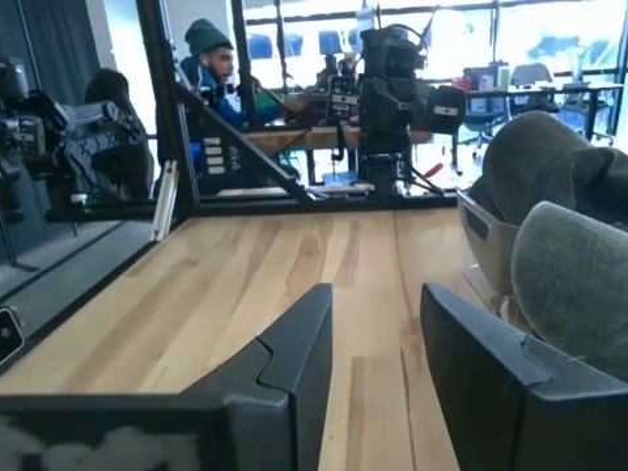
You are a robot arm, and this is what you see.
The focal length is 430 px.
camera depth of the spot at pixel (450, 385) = 0.083 metres
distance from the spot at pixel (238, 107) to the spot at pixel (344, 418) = 1.966 metres
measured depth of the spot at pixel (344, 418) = 0.316 metres
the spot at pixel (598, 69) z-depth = 4.058 metres
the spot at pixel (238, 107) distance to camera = 2.090 metres
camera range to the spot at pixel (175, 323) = 0.459 metres
